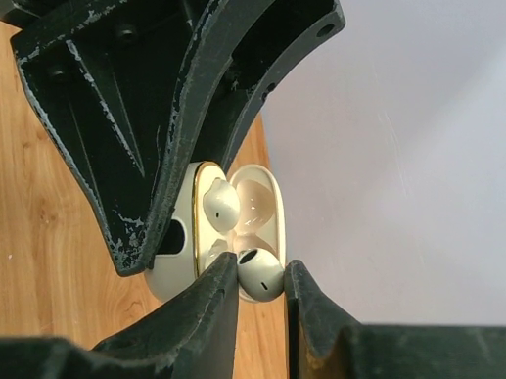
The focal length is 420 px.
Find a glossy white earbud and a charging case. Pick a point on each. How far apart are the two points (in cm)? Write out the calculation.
Glossy white earbud: pixel (259, 268), depth ≈ 14.2 cm
Charging case: pixel (194, 244), depth ≈ 14.3 cm
Offset in the image plane ≈ 2.4 cm
Depth offset = 14.3 - 14.2 = 0.1 cm
Straight-line distance = sqrt(offset in the image plane^2 + depth offset^2) = sqrt(2.4^2 + 0.1^2) = 2.4 cm
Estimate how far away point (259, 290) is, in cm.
14.2
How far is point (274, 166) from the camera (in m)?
0.80
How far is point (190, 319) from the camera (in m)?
0.09
